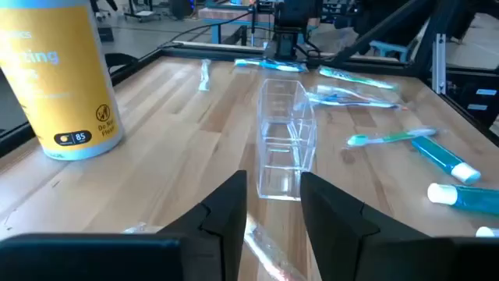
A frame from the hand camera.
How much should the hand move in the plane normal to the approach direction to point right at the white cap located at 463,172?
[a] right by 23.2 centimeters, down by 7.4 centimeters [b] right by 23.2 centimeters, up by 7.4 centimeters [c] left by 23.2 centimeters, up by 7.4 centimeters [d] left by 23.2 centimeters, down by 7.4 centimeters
a
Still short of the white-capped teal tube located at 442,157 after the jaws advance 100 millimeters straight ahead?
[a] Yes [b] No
a
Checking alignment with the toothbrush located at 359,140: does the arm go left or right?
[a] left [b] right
b
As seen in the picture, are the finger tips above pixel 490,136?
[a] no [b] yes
a
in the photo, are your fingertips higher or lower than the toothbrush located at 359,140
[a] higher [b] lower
b
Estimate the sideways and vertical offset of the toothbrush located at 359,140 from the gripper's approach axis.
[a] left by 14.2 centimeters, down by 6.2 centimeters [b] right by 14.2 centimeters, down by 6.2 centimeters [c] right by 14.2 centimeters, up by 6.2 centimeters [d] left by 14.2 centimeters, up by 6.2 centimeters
b
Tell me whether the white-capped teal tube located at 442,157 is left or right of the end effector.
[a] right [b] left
a
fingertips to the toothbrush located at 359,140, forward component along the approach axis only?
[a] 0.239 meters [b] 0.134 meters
a
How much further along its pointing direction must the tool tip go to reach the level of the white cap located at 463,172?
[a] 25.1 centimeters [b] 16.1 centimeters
b
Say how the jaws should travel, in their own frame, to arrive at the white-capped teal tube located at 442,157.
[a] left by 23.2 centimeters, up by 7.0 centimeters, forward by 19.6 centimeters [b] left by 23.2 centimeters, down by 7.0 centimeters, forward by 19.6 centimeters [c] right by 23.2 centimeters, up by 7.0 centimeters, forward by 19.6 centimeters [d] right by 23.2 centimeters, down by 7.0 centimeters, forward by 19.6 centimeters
d
